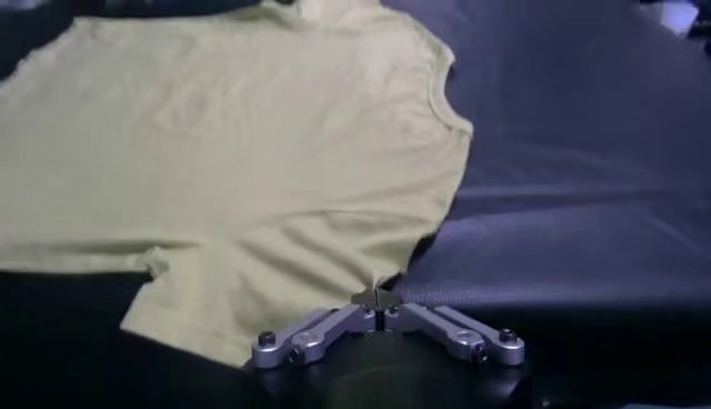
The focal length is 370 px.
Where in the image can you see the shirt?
(244, 167)

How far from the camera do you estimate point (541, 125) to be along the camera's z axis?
35.5cm

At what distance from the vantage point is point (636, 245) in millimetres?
272

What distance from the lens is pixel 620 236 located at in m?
0.278

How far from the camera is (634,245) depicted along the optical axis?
10.73 inches

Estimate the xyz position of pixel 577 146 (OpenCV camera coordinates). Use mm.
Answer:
(203, -60, 336)

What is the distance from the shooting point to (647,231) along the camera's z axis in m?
0.278

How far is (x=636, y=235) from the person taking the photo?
0.277 m

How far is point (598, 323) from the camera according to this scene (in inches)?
9.51

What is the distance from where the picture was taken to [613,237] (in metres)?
0.278
